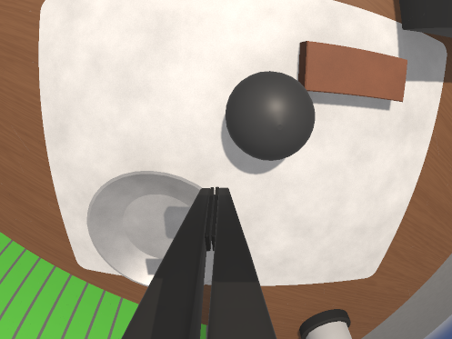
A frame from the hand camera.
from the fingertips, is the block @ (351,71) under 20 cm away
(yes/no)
yes

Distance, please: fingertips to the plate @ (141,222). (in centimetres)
That's about 15.3 cm.

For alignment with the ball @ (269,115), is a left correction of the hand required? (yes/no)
no

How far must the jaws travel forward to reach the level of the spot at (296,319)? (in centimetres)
Still 8.8 cm.

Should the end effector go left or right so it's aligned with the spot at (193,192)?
Pretty sure it's left.

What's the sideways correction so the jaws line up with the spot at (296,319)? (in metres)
0.116 m to the right, approximately.

